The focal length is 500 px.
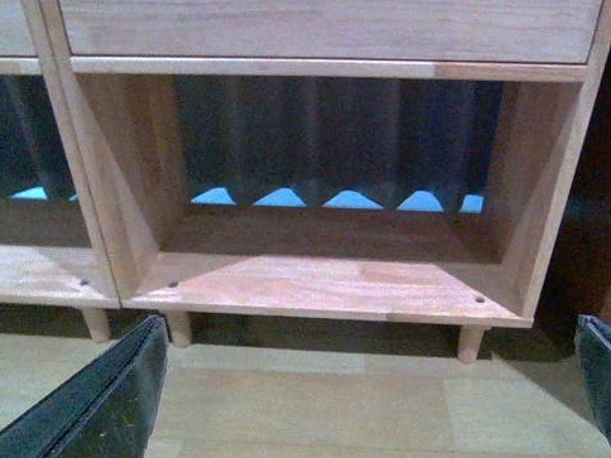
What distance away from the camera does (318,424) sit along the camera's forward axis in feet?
2.287

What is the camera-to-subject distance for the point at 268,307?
28.46 inches

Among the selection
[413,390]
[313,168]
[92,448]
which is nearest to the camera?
[92,448]

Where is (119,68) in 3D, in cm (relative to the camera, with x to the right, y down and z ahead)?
(-19.5, -16.8, 53.1)

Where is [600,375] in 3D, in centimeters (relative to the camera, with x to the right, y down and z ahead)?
(5.5, 2.7, 9.1)

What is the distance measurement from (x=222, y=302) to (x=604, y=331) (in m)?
0.669

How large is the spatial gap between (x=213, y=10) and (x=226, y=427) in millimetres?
529

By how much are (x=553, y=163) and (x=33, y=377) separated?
76.5 centimetres

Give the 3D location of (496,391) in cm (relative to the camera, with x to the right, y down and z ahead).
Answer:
(28.2, 24.0, 72.8)

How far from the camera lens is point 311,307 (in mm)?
721

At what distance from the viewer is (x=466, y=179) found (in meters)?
0.895

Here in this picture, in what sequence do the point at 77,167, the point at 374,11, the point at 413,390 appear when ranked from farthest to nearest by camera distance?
1. the point at 413,390
2. the point at 77,167
3. the point at 374,11

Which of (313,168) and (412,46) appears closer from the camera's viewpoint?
(412,46)

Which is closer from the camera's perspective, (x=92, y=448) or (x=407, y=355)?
(x=92, y=448)

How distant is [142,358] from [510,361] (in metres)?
0.784

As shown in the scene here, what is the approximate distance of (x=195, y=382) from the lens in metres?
0.760

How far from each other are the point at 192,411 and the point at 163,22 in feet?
1.686

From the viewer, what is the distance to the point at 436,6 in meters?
0.468

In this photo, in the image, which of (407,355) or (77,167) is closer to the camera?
(77,167)

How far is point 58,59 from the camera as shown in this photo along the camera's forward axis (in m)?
0.538

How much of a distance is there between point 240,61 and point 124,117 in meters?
0.243

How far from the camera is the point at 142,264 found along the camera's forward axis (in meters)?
0.771

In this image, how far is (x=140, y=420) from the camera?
0.091 meters
